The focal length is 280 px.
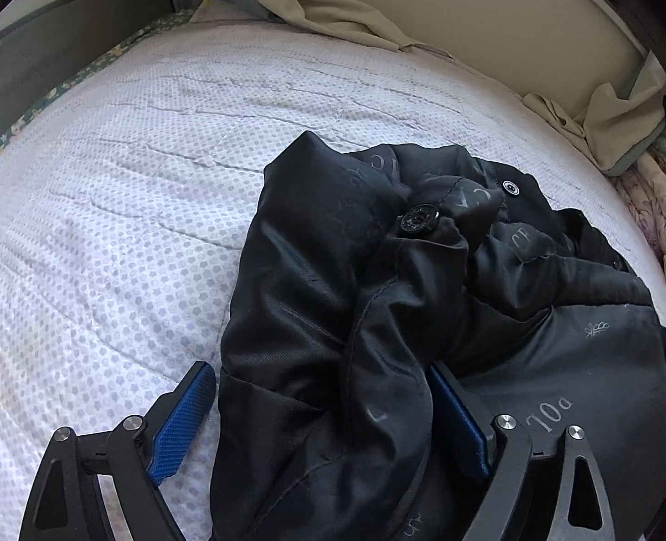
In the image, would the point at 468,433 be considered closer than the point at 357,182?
Yes

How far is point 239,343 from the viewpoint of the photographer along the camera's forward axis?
0.088 meters

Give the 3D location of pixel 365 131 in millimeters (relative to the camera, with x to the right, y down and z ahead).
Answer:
(31, -126, 231)

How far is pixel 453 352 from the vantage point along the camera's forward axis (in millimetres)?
106

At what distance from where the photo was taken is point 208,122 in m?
0.205

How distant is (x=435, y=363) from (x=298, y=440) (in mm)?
60

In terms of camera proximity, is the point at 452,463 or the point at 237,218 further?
the point at 237,218

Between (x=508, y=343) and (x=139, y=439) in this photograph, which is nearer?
(x=139, y=439)

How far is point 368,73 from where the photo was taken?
310 millimetres

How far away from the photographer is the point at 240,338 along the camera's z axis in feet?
0.291

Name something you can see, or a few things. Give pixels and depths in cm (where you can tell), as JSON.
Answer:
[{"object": "bed", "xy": [118, 208], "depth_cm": 14.7}, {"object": "jacket", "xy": [415, 345]}]

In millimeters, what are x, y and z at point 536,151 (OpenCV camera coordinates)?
(310, -185, 313)

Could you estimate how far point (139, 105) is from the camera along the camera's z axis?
217mm

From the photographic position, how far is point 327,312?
9.4 centimetres

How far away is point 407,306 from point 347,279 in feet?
0.079

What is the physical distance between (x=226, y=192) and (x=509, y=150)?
0.327 meters

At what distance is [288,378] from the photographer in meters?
0.084
